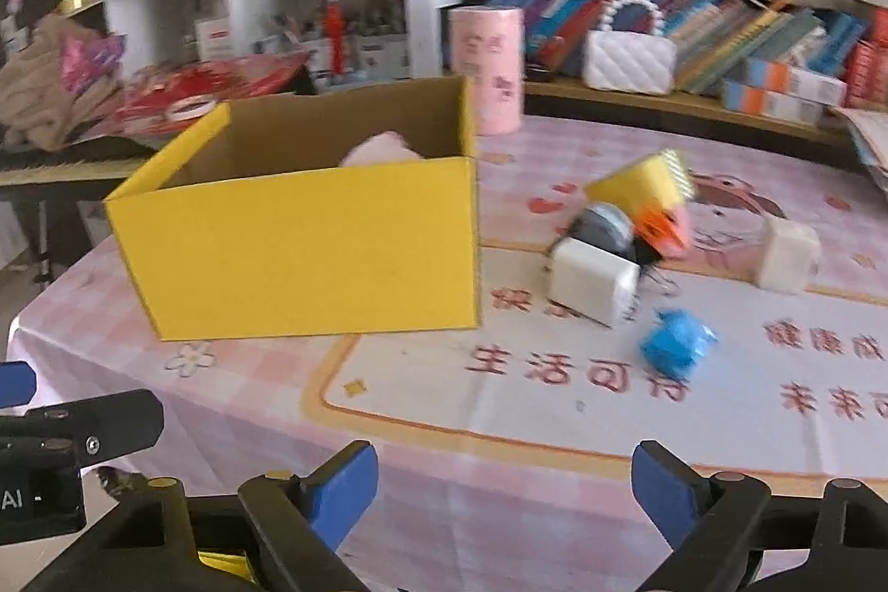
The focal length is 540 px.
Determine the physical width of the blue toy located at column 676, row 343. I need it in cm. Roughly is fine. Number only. 3
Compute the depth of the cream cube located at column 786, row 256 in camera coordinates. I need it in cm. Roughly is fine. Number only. 36
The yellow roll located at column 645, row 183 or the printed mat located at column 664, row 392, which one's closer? printed mat
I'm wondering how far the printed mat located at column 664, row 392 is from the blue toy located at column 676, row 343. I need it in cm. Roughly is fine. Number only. 3
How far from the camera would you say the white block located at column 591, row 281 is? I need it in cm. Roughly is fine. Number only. 34
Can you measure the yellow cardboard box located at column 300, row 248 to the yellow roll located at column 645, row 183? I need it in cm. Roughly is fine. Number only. 25
